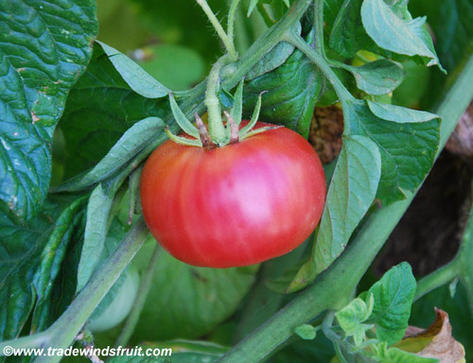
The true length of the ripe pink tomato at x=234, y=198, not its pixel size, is 72 millimeters.
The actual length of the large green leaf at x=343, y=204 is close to 70 millimeters.
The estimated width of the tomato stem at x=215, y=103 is 6 millimeters.
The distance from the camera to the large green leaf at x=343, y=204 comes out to 384 millimeters.
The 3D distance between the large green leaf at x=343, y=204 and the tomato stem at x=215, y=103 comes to 70 millimeters.
